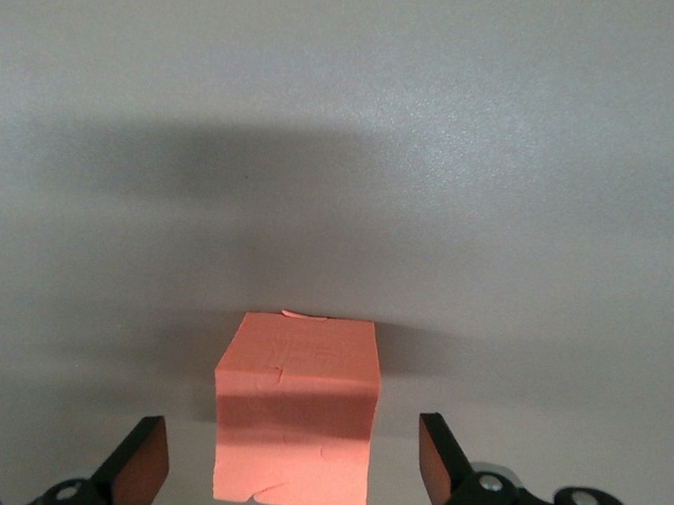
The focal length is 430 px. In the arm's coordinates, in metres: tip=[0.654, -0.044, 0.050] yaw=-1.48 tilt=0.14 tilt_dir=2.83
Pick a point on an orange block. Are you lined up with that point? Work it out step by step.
Orange block: at (297, 428)
Spot straight below the gripper: (294, 424)
Offset right in the picture ≈ 0.001 m
Offset up in the picture ≈ -0.001 m
Picture right, in the arm's axes = (cos(yaw), sin(yaw)) = (cos(-1.48), sin(-1.48)) = (0.091, -0.996)
Picture up, in the arm's axes = (-sin(yaw), cos(yaw)) = (0.996, 0.091)
Move = offset right · picture right + offset up · picture up = 0.001 · (0.091, -0.996) + (-0.001) · (0.996, 0.091) = (-0.001, -0.001) m
Goal = tip + move = (0.654, -0.044) + (-0.001, -0.001) = (0.653, -0.045) m
Distance to move = √((-0.001)² + (-0.001)²) = 0.001 m
Lined up (within 0.02 m)? 0.001 < 0.02, so yes
